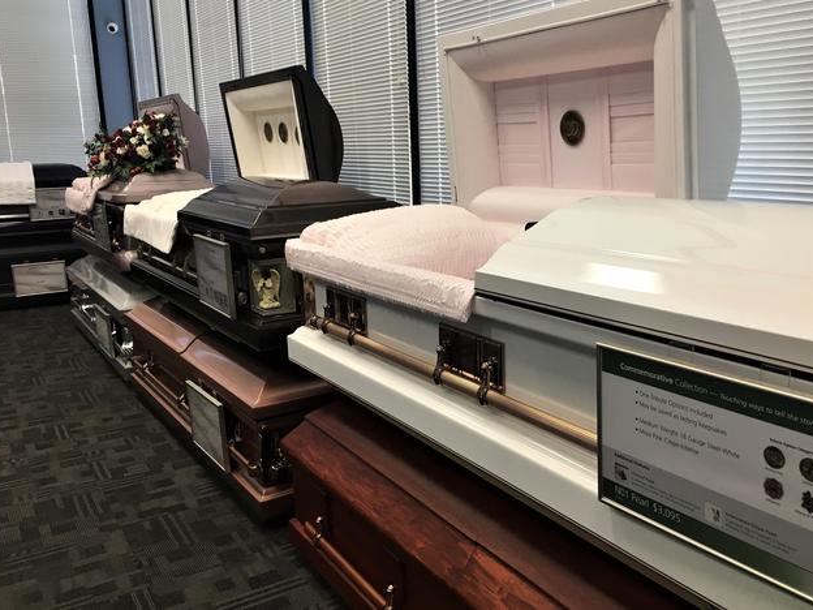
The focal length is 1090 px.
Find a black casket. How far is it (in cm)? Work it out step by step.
Position in the image: (258, 213)
Edges: (214, 327), (310, 77)
Size in pixels = sqrt((310 - 214)^2 + (327 - 77)^2) = 268 px
True size ≈ 118.7 cm
Distance = focal length * true size / size in pixels = 1090 * 118.7 / 268 = 482.8 cm
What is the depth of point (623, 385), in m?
2.836
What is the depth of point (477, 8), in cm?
504.9
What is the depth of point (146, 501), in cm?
496.5
